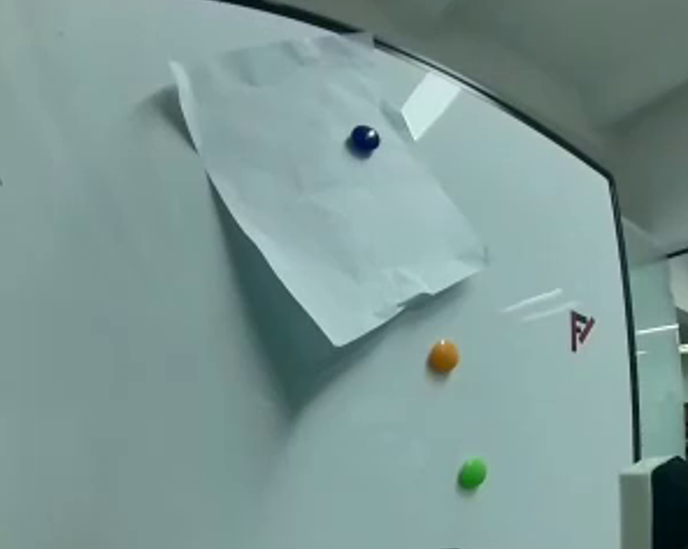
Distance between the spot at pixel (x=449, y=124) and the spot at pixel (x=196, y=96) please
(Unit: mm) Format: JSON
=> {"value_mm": 275}
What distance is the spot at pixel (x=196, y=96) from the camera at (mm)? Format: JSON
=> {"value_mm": 325}
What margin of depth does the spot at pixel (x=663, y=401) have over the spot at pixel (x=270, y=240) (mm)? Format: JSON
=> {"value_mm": 1112}
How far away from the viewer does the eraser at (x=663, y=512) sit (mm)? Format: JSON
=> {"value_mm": 99}
